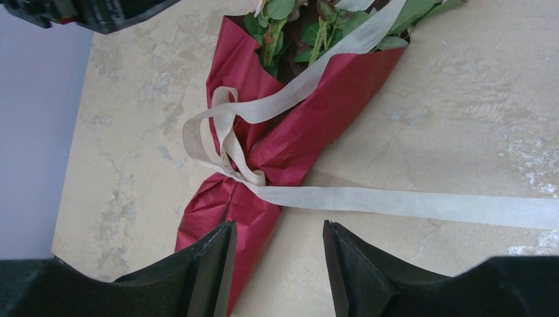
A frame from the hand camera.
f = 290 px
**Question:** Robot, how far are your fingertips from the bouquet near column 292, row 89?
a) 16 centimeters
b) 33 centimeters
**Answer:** a

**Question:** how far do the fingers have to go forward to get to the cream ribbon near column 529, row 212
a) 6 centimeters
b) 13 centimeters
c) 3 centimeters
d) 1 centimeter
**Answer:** a

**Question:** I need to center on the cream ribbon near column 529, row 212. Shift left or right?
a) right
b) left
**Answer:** a

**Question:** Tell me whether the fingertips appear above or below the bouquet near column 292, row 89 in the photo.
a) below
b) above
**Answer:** a

